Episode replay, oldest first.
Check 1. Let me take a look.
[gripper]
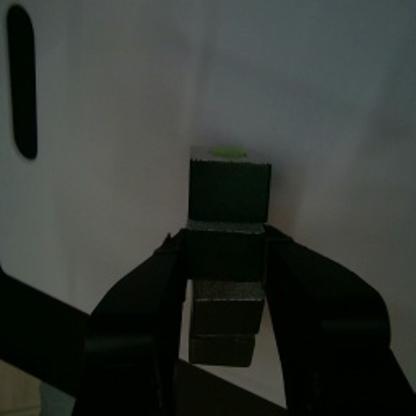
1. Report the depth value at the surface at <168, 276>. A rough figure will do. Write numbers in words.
nine centimetres
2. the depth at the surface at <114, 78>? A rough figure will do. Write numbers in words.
seventeen centimetres
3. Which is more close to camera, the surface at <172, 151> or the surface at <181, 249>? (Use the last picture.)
the surface at <181, 249>
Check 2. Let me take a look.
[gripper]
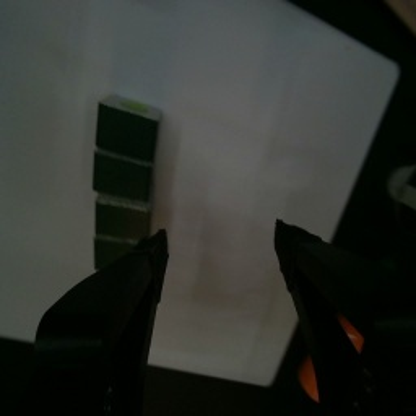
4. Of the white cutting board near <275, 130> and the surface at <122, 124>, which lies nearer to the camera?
the surface at <122, 124>
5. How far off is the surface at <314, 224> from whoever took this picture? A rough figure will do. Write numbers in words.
twenty-six centimetres
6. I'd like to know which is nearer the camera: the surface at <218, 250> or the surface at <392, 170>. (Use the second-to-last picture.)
the surface at <218, 250>
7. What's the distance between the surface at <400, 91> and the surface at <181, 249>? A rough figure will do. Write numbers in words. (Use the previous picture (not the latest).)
thirteen centimetres
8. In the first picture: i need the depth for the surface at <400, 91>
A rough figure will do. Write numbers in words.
thirteen centimetres
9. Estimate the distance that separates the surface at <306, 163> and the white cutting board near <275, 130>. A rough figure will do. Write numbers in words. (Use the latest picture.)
four centimetres
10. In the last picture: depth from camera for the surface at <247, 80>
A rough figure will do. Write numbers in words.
twenty-one centimetres
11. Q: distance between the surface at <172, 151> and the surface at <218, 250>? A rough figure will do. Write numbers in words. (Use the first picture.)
seven centimetres
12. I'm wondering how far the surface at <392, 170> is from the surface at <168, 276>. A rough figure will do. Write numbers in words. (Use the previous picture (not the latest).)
fourteen centimetres
